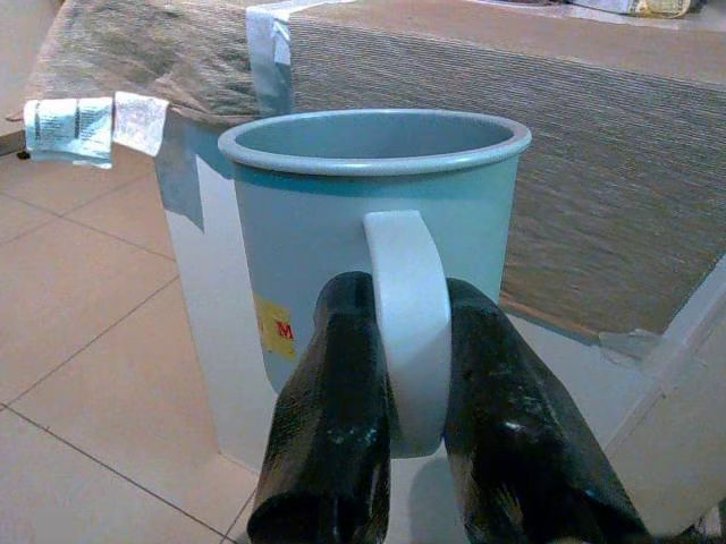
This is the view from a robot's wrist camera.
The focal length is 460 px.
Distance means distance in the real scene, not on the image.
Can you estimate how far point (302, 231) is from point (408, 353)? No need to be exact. 0.05 m.
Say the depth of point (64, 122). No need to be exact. 0.44 m.
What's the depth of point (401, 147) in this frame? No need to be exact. 0.18 m.
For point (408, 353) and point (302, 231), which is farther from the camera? Point (302, 231).
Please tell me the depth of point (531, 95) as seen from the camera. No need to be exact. 0.30 m.
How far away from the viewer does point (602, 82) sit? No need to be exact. 0.28 m.
